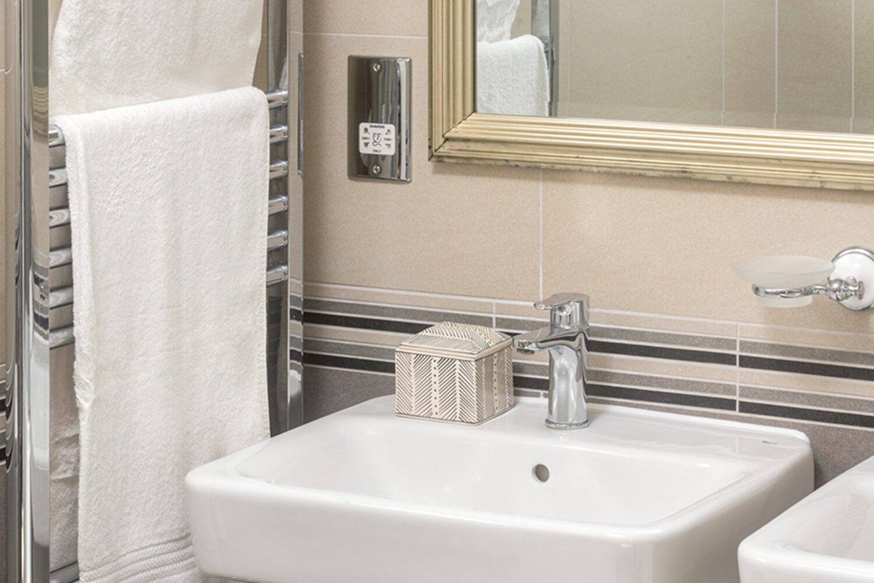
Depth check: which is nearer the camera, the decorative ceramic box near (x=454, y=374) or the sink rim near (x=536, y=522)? sink rim
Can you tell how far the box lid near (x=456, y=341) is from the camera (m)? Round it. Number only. 1.88
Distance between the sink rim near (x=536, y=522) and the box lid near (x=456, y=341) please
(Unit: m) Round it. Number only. 0.34
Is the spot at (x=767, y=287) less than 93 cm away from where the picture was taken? no
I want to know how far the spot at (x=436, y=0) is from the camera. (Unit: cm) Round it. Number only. 192
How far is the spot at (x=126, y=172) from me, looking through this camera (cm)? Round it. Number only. 170
